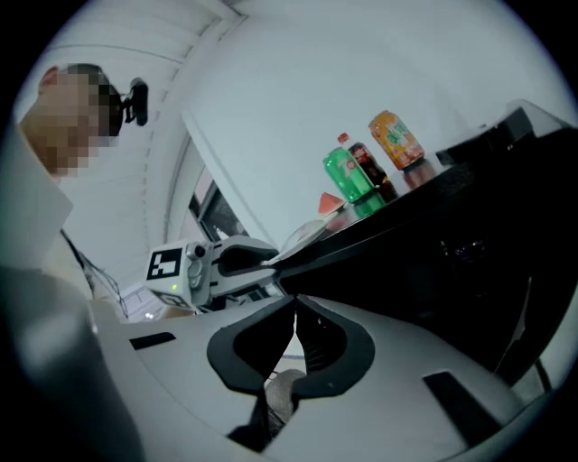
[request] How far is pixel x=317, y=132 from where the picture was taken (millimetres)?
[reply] 475 millimetres
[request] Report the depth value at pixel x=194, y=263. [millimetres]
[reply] 172 millimetres
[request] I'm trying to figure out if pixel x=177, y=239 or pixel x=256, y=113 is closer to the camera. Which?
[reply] Pixel x=256, y=113
